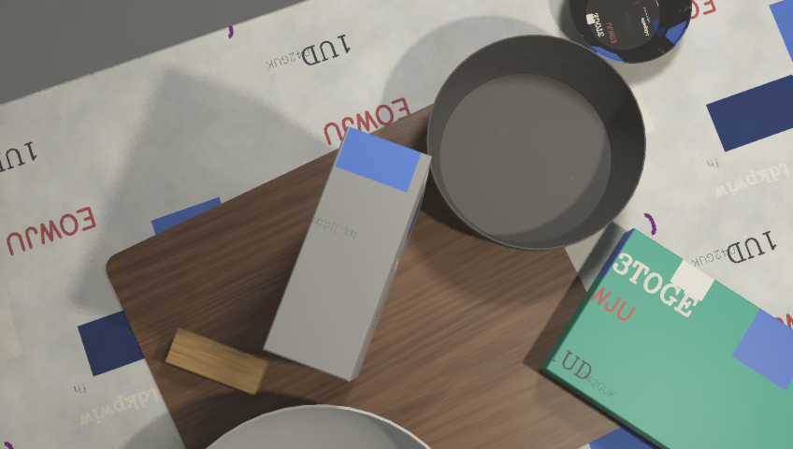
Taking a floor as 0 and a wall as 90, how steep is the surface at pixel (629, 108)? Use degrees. about 84 deg
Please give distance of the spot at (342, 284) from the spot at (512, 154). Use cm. about 23.0 centimetres
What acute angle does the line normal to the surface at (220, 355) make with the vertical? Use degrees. about 0 deg
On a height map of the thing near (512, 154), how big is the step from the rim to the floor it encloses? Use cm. about 5.6 centimetres
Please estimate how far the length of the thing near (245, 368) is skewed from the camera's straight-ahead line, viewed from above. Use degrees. about 73 deg
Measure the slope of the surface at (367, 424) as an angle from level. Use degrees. about 65 deg
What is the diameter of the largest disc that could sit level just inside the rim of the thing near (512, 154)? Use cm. about 14.3 centimetres
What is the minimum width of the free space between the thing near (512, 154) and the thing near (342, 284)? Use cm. about 0.9 centimetres
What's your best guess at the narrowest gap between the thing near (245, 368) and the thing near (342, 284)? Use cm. about 1.7 centimetres
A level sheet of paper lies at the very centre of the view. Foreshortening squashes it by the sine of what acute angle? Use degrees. about 83 deg
